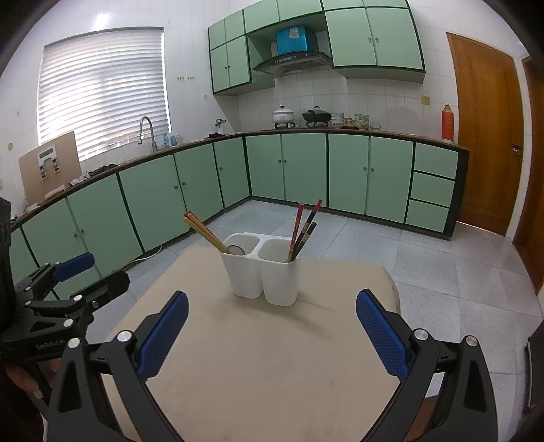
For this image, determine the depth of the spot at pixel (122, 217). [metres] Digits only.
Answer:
1.219
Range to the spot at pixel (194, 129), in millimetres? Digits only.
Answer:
2050
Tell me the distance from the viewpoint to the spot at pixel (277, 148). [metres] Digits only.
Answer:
1.871
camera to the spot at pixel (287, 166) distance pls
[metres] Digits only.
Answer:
1.906
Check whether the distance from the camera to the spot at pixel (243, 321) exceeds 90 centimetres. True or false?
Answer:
false
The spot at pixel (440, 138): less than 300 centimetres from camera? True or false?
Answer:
true
